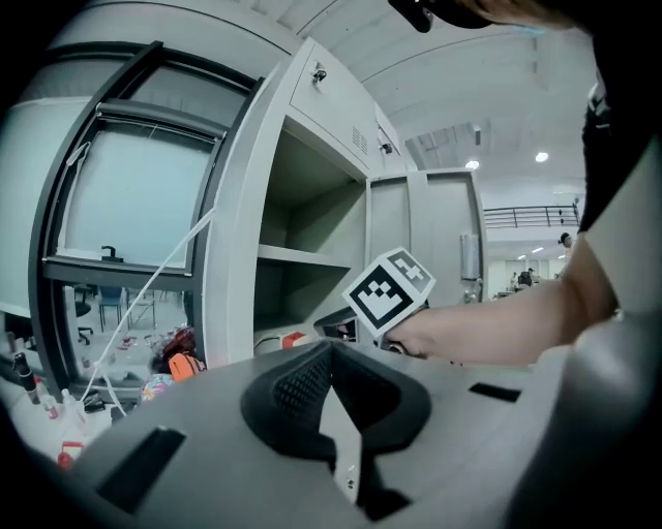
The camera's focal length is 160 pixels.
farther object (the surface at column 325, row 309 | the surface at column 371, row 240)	surface at column 325, row 309
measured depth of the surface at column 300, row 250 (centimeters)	57.1
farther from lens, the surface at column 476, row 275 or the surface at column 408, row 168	surface at column 408, row 168
